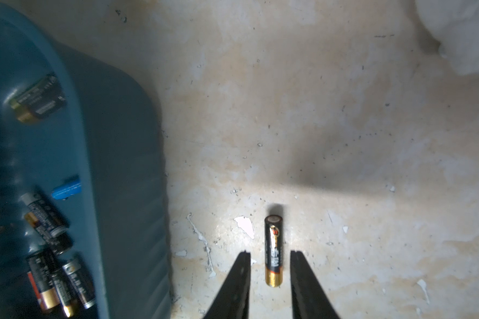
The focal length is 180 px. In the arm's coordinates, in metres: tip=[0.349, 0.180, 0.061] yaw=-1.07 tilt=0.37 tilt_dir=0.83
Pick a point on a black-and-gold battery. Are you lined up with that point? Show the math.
Black-and-gold battery: pixel (274, 238)
Going straight down, the gripper lands at: (274, 228)
Error right in the picture: about 0.000 m
Error up in the picture: about -0.007 m
Picture right, in the arm's axes = (cos(yaw), sin(yaw)) = (cos(-1.07), sin(-1.07)) = (0.480, -0.877)
Picture up, in the arm's axes = (-sin(yaw), cos(yaw)) = (0.877, 0.480)
Move = error right * picture right + error up * picture up = 0.000 * (0.480, -0.877) + (-0.007) * (0.877, 0.480) = (-0.006, -0.003) m
Goal = tip + move = (0.349, 0.180) + (-0.006, -0.003) = (0.343, 0.177) m
Distance to move = sqrt((-0.006)^2 + (-0.003)^2) = 0.007 m
Lined up (within 0.02 m)? 0.007 < 0.02, so yes
